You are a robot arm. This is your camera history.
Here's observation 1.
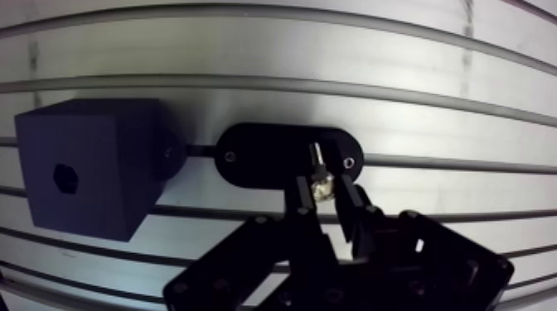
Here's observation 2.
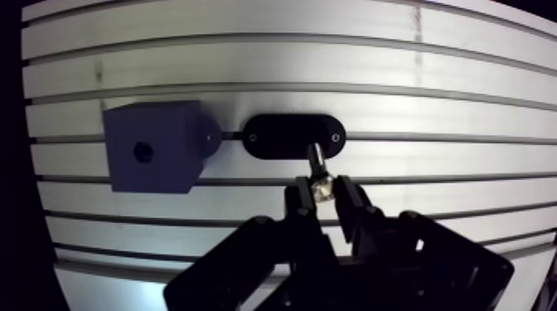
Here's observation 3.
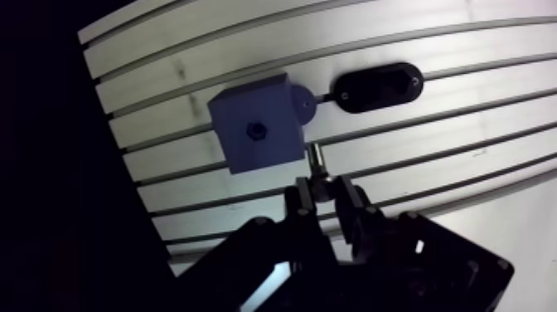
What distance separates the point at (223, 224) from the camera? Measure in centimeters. 42.1 cm
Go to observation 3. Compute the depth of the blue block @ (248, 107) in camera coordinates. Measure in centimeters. 28.5 cm
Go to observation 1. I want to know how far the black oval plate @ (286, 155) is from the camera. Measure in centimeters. 21.4 cm
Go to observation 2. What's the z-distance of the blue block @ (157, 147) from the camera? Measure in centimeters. 25.6 cm
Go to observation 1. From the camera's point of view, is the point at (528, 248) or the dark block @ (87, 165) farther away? The point at (528, 248)
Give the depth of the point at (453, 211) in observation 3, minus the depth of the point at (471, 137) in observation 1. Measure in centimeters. 15.0 cm
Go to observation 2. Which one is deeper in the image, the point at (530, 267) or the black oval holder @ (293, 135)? The point at (530, 267)
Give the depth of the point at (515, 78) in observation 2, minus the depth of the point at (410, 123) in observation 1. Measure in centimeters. 8.2 cm
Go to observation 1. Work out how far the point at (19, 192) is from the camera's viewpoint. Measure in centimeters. 24.1 cm
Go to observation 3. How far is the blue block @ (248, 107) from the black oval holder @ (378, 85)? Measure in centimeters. 14.4 cm
